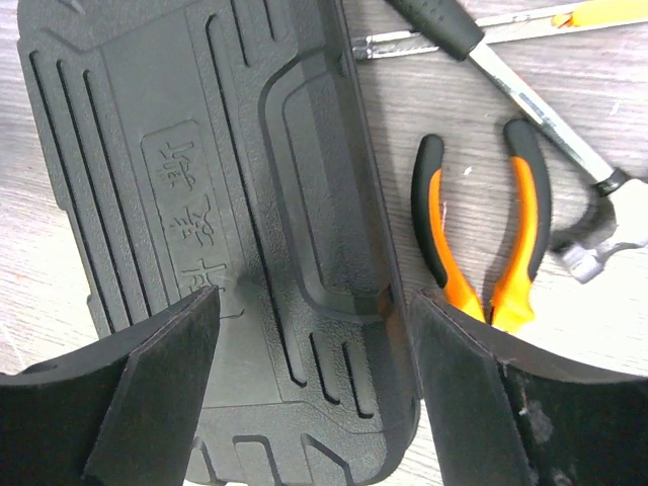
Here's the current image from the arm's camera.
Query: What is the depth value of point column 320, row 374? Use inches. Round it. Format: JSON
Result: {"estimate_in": 6}
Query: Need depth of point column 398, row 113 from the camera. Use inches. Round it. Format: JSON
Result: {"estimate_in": 8}
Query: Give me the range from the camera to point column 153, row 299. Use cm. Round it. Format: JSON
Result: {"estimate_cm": 17}
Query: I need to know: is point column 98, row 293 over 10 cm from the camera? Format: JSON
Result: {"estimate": true}
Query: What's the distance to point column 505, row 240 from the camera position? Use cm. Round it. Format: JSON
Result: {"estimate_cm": 19}
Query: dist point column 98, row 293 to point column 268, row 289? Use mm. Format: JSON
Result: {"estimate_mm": 84}
